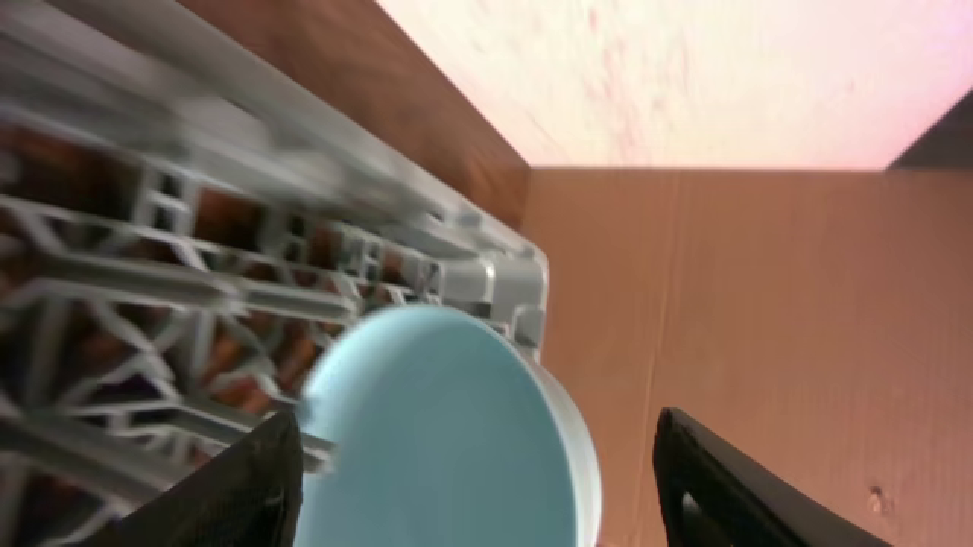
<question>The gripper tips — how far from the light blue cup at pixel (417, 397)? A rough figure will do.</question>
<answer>about 10 cm</answer>
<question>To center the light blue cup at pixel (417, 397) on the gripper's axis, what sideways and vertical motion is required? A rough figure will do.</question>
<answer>left 3 cm / down 5 cm</answer>
